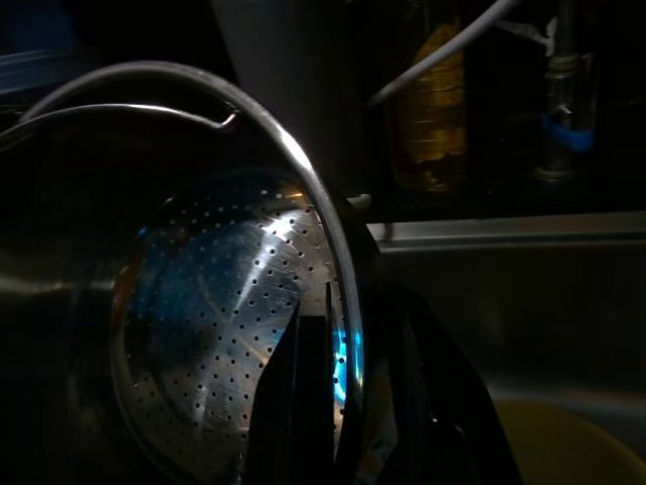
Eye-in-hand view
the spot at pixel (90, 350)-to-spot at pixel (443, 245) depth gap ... 22.1 centimeters.
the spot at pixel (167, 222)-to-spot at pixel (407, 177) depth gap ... 27.2 centimeters.
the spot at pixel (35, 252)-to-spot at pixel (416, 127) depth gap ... 25.9 centimeters.
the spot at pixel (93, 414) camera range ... 17.6 centimeters.
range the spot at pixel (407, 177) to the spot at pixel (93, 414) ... 37.1 centimeters.
